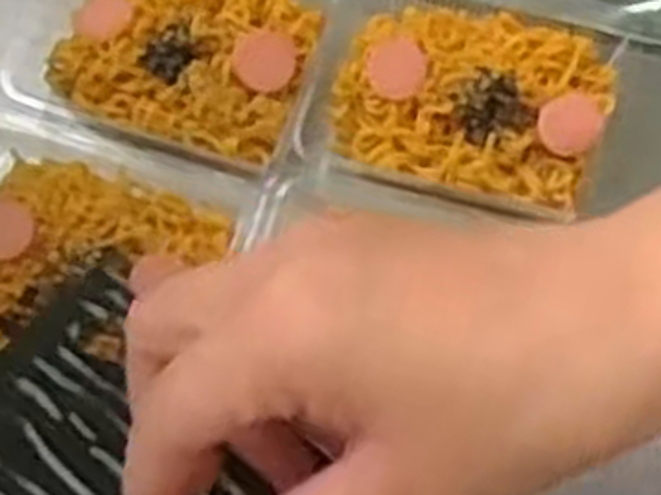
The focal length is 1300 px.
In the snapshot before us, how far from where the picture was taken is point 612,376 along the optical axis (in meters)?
0.243

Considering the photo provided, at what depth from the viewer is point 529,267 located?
0.817 feet

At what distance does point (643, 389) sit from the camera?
24.4 centimetres

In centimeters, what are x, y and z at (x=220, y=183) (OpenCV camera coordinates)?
(-4.1, -2.4, 48.0)

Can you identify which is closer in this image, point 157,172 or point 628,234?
point 628,234

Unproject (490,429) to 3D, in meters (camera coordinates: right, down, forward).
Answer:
(0.030, 0.034, 0.242)

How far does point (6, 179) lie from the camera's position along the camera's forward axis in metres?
0.477

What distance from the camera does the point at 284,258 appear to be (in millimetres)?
254

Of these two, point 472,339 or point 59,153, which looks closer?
point 472,339

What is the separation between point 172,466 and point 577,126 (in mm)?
256

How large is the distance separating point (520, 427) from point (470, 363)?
0.015m

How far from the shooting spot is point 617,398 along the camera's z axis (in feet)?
0.799

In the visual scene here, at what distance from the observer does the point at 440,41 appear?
0.491m

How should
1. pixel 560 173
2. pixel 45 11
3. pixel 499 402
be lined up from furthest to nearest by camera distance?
pixel 45 11 > pixel 560 173 > pixel 499 402

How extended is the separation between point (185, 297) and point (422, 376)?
61 millimetres

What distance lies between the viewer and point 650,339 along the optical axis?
0.243 metres

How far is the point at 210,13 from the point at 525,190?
136 mm

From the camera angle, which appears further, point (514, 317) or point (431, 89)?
point (431, 89)

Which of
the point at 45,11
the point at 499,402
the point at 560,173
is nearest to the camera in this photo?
the point at 499,402

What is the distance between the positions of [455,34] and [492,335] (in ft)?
0.891

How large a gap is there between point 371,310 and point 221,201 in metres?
0.238

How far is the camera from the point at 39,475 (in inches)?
11.93

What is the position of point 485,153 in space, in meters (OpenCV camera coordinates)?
(0.057, -0.034, 0.473)
